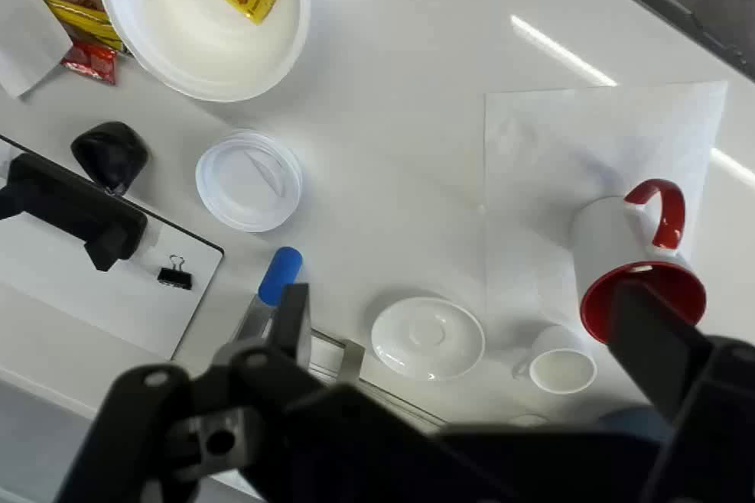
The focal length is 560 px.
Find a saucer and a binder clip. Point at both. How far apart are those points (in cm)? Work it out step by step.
Saucer: pixel (429, 338), depth ≈ 61.7 cm
Binder clip: pixel (174, 276), depth ≈ 62.2 cm
Gap across the image ≈ 29.0 cm
Depth gap = 62.2 - 61.7 = 0.5 cm
Straight-line distance = √(gap across the image² + depth gap²) = √(29.0² + 0.5²) = 29.0 cm
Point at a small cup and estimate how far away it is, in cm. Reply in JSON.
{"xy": [561, 365], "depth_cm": 57.9}
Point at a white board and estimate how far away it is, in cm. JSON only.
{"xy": [118, 296], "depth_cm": 65.9}
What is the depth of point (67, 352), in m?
0.706
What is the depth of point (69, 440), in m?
0.753
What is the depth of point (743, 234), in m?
0.496
